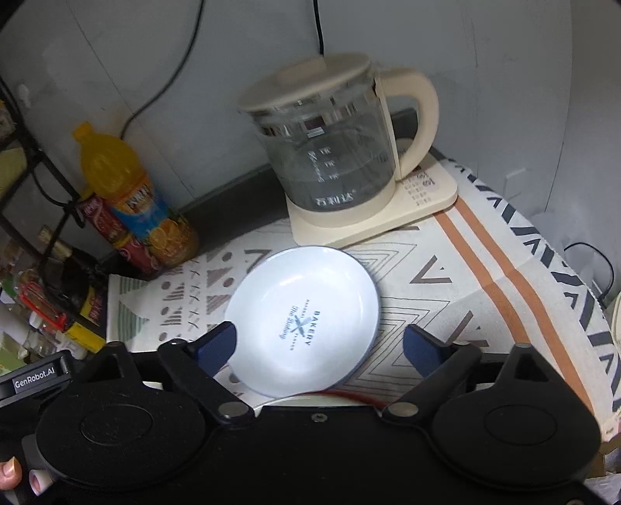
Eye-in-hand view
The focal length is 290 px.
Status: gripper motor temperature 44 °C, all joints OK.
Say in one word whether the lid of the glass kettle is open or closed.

Closed

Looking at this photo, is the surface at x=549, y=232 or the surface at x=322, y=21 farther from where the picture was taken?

The surface at x=549, y=232.

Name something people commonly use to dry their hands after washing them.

A towel

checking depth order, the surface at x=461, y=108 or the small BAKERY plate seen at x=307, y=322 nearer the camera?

The small BAKERY plate seen at x=307, y=322.

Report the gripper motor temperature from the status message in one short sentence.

The gripper motor temperature is 44 °C.

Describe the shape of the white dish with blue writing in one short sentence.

The dish is round.

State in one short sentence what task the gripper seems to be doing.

The gripper seems to be reaching for a white plate on the counter.

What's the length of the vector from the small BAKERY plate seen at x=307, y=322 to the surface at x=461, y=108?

19.2 inches.

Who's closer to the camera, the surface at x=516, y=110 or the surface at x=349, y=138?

The surface at x=349, y=138.

